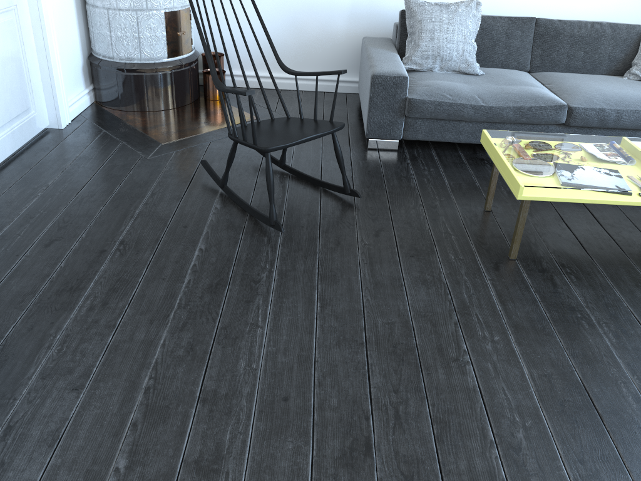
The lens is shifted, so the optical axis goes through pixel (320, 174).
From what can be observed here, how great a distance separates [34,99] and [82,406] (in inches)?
88.0

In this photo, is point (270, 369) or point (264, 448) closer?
point (264, 448)

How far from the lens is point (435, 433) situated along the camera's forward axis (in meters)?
1.59

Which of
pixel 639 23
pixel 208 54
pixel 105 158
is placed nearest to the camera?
pixel 208 54

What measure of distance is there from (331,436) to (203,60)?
10.5ft

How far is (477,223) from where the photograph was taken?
267 cm

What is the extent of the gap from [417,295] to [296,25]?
2682mm

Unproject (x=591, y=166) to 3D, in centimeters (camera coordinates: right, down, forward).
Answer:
(530, -17, 1077)

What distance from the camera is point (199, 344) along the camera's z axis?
6.09 ft

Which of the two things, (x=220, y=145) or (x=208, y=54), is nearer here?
(x=208, y=54)

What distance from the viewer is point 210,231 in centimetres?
249

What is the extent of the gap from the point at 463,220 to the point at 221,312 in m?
1.28

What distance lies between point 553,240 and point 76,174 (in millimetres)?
2424

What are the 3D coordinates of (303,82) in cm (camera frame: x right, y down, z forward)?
(-14, -73, 439)

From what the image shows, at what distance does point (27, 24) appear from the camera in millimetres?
3137

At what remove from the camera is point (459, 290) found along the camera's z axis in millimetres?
2191

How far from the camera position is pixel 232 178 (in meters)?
2.98

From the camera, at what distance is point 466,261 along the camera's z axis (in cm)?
238

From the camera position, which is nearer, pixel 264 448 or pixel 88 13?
pixel 264 448

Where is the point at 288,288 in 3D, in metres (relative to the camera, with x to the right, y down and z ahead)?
(-0.12, 0.44, 2.15)

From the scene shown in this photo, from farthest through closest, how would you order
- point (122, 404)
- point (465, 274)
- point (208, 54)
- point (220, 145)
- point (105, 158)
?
point (220, 145)
point (105, 158)
point (208, 54)
point (465, 274)
point (122, 404)

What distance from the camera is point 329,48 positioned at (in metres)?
4.29

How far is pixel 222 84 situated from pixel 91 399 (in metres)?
1.44
